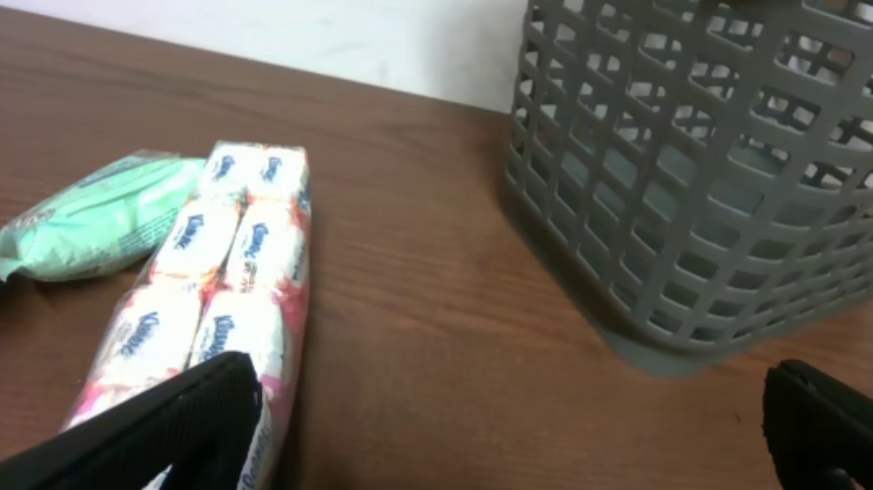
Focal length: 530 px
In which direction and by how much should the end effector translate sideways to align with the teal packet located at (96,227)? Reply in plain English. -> The lateral offset of the teal packet located at (96,227) from the gripper fingertips is 21.4cm left.
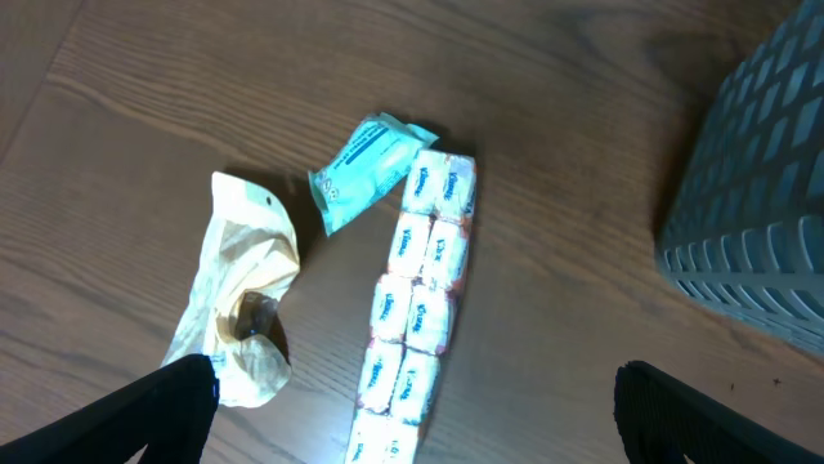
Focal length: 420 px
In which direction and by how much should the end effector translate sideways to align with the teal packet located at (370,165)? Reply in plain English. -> The lateral offset of the teal packet located at (370,165) from the gripper fingertips is 4.0cm left.
